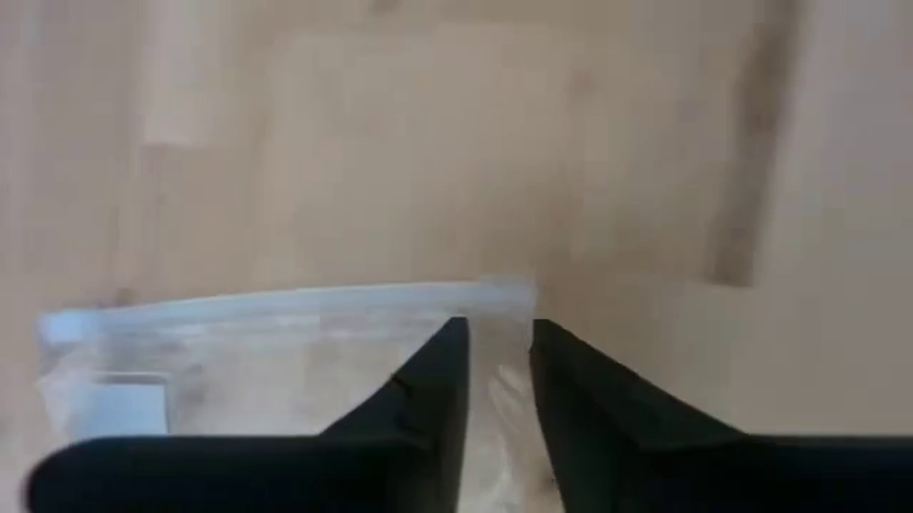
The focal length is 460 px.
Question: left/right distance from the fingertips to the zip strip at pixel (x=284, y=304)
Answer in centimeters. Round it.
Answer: 6 left

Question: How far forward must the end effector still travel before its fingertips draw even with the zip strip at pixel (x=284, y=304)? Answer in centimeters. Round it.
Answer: 2

